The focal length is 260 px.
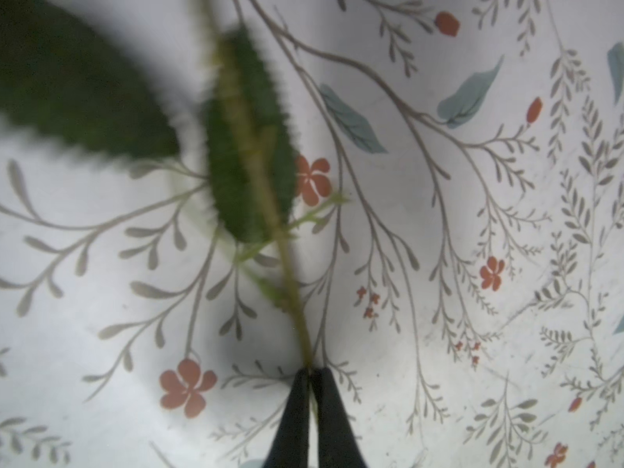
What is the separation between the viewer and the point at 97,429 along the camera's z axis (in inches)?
3.20

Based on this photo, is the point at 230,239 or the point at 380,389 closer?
the point at 230,239

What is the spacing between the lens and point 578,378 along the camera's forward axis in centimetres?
14.4

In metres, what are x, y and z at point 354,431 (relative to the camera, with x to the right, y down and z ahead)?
(0.018, 0.076, 0.108)

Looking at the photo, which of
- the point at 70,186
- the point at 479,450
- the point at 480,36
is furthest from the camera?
the point at 479,450

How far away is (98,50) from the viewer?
0.215 feet

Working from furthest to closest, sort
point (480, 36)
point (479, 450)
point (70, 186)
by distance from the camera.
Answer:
point (479, 450)
point (480, 36)
point (70, 186)

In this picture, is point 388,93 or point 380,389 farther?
point 380,389

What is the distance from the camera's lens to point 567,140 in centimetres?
11.2

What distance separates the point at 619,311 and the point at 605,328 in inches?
0.49

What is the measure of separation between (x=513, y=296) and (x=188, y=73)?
15.1 centimetres

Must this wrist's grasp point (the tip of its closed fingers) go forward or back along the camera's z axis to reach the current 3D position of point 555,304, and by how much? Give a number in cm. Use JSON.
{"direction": "forward", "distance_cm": 3.4}

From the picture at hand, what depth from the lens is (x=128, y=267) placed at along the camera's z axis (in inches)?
2.99

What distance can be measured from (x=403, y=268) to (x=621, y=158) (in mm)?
121

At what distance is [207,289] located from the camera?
3.27 inches

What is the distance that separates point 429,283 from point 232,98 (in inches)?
3.70

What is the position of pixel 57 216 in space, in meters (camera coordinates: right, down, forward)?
(-0.067, -0.004, 0.069)

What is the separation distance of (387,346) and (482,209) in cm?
6.5

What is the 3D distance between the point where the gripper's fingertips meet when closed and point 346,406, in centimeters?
2.2

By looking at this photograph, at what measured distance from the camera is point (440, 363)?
11.4 cm

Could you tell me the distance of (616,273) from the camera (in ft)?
0.447

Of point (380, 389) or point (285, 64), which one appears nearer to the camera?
point (285, 64)

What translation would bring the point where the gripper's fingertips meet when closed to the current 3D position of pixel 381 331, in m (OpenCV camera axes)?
(0.028, -0.015, 0.009)

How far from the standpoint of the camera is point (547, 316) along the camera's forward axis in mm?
128

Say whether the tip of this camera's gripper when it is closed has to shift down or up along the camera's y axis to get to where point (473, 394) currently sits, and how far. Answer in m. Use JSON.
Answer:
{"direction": "down", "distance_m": 0.020}

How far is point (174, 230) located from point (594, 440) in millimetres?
258

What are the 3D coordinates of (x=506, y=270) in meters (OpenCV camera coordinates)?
(0.086, 0.015, 0.115)
